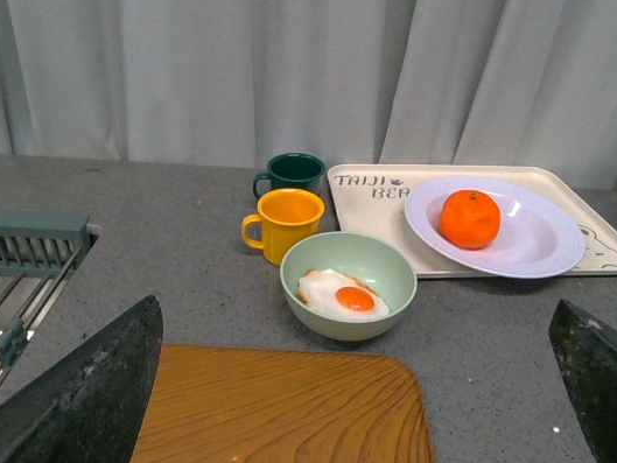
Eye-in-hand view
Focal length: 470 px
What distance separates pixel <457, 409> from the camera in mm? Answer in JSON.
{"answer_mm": 396}
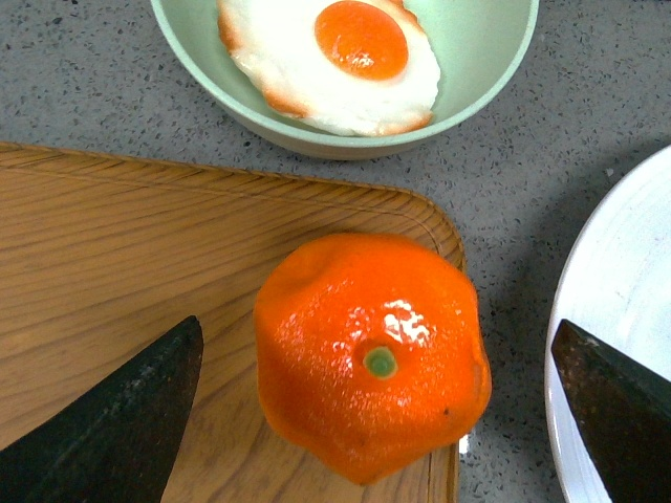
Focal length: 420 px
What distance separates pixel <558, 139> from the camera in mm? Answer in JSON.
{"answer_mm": 201}
